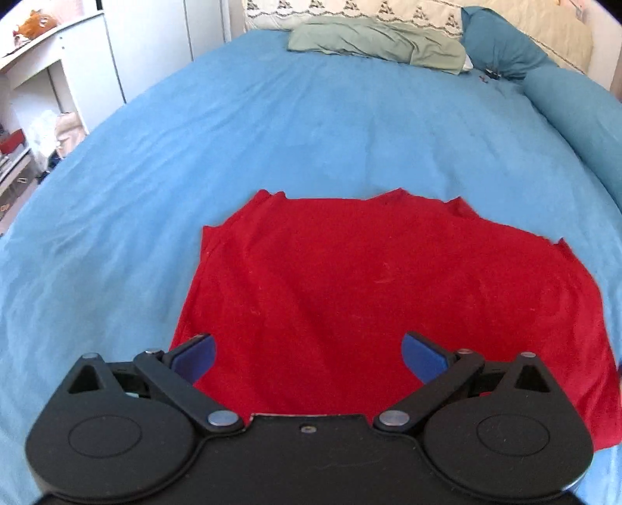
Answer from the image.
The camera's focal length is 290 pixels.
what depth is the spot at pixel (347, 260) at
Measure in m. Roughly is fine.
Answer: 0.25
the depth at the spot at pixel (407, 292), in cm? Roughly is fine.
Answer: 24
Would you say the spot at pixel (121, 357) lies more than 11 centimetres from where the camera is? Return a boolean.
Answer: true
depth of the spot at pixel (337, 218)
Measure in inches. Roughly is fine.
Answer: 11
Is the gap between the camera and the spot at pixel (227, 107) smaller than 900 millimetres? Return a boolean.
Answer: true
